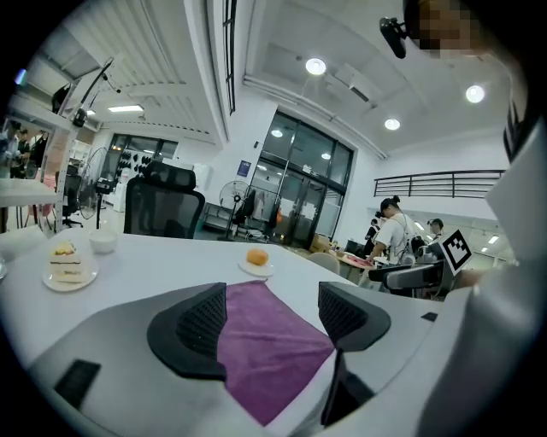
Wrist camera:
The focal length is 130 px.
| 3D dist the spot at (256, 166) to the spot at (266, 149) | 0.67 m |
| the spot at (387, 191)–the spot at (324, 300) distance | 5.93 m |
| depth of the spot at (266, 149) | 3.81 m |
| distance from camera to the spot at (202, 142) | 3.14 m |
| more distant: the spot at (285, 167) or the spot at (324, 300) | the spot at (285, 167) |
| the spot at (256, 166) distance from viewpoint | 3.71 m |
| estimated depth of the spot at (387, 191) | 3.96 m |
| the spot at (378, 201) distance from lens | 4.30 m |
